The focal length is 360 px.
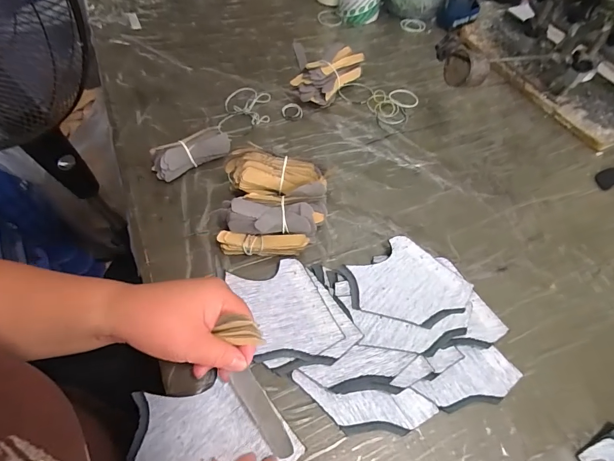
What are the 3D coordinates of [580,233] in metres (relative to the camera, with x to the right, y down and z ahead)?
(0.347, 0.004, 0.447)

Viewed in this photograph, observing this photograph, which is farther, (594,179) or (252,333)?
(594,179)

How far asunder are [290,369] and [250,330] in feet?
0.23

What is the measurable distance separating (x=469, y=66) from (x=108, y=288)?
498 millimetres

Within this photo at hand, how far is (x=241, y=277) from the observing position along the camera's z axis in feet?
1.29

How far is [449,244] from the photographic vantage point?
43.5cm

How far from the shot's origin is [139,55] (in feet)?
1.99

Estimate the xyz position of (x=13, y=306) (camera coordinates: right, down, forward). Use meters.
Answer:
(-0.225, 0.058, 0.284)

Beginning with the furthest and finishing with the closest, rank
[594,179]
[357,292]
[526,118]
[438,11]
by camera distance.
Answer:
[438,11] > [526,118] > [594,179] > [357,292]

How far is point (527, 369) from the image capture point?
1.172ft

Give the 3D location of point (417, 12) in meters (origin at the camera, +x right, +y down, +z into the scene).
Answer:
(0.222, -0.438, 0.704)

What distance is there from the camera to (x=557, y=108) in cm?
56.2

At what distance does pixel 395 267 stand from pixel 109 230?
2.501 ft

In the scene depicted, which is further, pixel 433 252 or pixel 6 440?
pixel 433 252

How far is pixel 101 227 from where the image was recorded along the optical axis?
0.89 meters

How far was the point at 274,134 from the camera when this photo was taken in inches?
20.67

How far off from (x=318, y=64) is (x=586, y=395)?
20.52 inches

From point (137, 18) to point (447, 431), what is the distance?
79.5 centimetres

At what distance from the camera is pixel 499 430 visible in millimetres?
329

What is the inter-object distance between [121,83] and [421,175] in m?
0.48

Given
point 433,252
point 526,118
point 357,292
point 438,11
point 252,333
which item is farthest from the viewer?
point 438,11

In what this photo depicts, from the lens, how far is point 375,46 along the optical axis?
0.67 m

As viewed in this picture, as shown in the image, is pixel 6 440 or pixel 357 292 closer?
pixel 6 440
